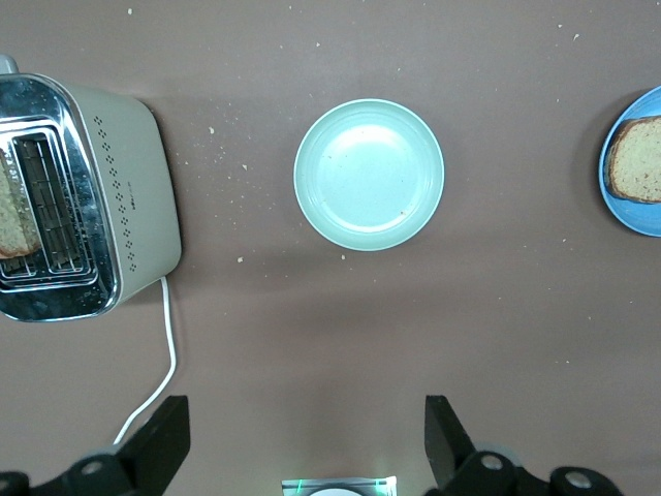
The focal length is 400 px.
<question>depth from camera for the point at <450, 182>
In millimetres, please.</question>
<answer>549 mm</answer>
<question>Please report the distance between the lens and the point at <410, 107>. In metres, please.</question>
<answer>0.528 m</answer>
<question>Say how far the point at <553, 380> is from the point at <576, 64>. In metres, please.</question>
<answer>0.453 m</answer>
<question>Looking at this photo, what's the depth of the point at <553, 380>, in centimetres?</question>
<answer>61.4 cm</answer>
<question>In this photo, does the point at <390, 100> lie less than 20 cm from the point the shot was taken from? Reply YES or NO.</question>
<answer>NO</answer>
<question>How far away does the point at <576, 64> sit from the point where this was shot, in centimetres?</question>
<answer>50.7 cm</answer>
